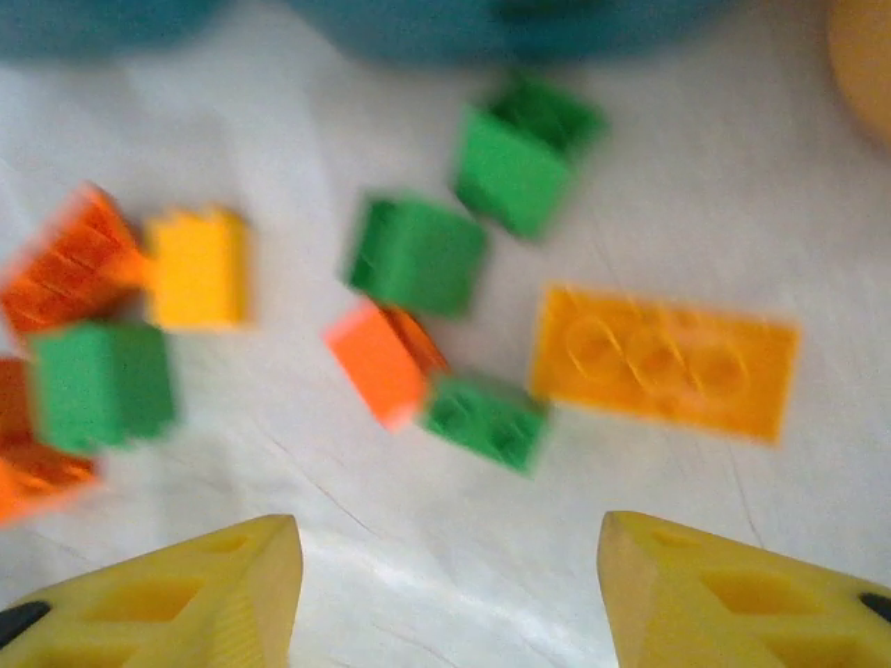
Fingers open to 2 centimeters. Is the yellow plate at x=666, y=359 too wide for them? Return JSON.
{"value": true}
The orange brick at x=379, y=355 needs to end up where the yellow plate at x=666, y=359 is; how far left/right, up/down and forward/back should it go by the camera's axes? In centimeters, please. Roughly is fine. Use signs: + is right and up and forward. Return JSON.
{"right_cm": 8, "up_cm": 0, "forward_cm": -1}
